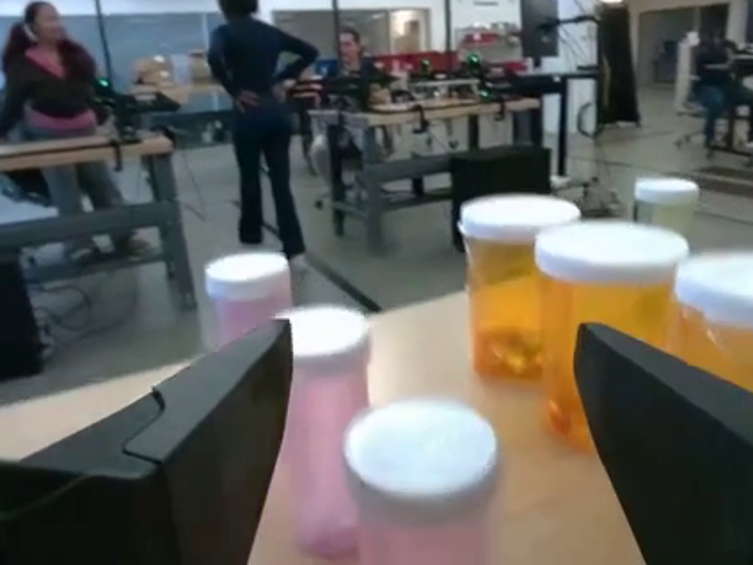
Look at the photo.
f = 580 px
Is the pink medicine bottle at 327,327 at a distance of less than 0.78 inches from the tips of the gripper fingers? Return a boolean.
False

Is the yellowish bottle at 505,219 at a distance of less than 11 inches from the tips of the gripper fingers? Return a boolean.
True

